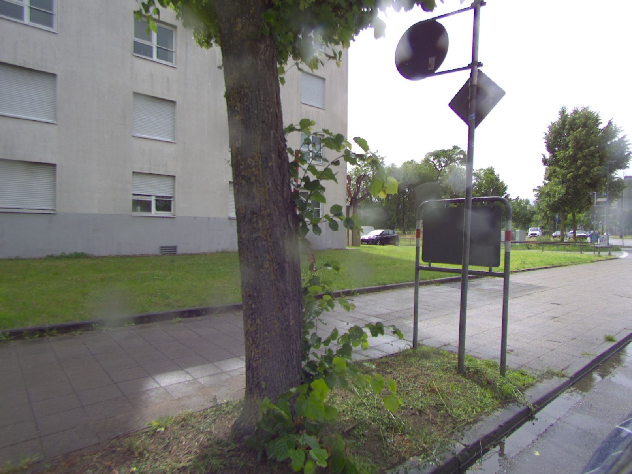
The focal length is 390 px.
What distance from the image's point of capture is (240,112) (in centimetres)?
237

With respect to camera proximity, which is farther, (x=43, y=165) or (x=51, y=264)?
(x=43, y=165)

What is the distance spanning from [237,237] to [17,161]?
25.3 feet

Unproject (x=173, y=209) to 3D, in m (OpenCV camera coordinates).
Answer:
(-5.33, -0.99, 14.67)

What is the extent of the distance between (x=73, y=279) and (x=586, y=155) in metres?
36.7

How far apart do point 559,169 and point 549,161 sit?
1.97 meters

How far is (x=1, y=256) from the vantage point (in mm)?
11331

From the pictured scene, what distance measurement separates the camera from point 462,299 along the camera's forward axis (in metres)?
7.86

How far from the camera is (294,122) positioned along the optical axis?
8.04 ft

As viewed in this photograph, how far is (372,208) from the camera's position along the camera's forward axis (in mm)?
60683

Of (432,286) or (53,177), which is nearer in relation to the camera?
(432,286)

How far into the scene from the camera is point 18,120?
37.8ft

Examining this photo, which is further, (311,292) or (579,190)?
(579,190)

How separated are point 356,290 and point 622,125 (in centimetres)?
3562

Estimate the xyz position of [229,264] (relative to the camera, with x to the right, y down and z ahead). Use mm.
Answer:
(-2518, 769, 11358)

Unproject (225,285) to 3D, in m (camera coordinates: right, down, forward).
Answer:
(-1.83, 0.95, 7.90)

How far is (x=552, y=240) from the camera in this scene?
32.1m

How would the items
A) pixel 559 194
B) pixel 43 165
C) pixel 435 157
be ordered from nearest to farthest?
1. pixel 43 165
2. pixel 559 194
3. pixel 435 157

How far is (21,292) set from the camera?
632cm

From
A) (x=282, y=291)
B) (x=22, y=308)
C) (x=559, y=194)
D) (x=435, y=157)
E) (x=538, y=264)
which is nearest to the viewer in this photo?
(x=22, y=308)

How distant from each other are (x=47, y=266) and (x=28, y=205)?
3.54 m

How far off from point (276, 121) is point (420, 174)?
51.6m

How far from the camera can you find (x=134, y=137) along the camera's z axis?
13658 mm
